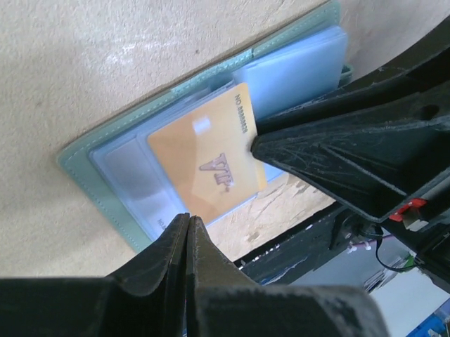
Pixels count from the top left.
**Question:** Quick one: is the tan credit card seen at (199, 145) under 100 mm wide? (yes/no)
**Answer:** Yes

